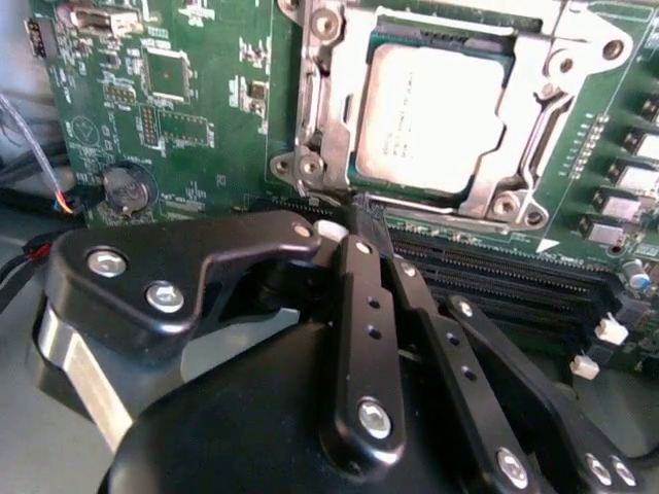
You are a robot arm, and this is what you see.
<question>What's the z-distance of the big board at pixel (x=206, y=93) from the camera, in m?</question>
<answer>0.146 metres</answer>
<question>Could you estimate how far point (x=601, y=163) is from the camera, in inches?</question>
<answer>5.2 inches</answer>
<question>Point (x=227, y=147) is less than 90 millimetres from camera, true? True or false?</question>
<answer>False</answer>
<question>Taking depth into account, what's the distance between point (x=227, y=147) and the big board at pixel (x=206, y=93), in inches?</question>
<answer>0.8 inches</answer>
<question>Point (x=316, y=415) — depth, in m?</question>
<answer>0.068 metres</answer>
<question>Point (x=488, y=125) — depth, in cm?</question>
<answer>12.5 centimetres</answer>
